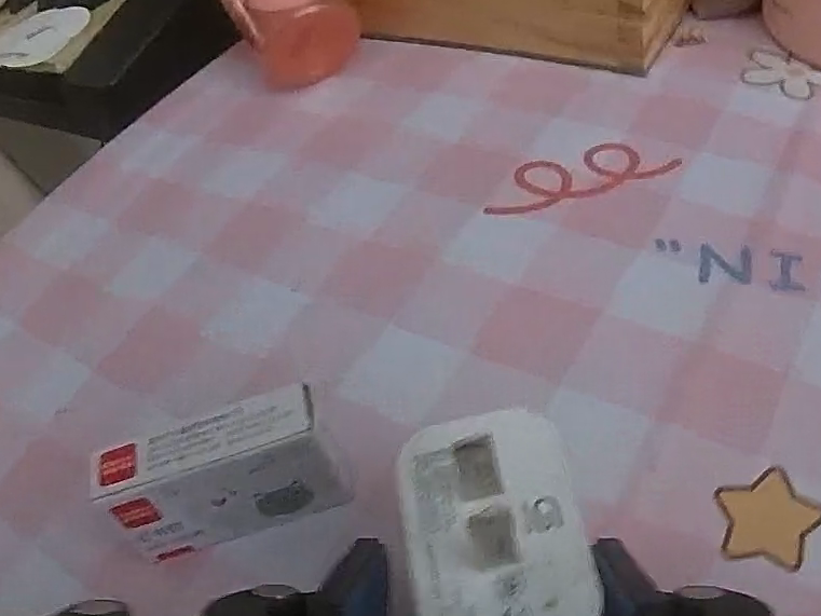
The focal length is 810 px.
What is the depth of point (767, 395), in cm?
19.0
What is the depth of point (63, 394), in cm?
22.3
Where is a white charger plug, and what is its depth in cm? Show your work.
Location: (500, 563)
Endpoints: (412, 594), (591, 553)
Apparent size = sqrt((591 - 412)^2 + (594 - 553)^2) = 184 px
True size: about 2.8 cm
Distance from the camera = focal length * true size / apparent size = 810 * 2.8 / 184 = 12.3 cm
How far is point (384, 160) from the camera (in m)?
0.269
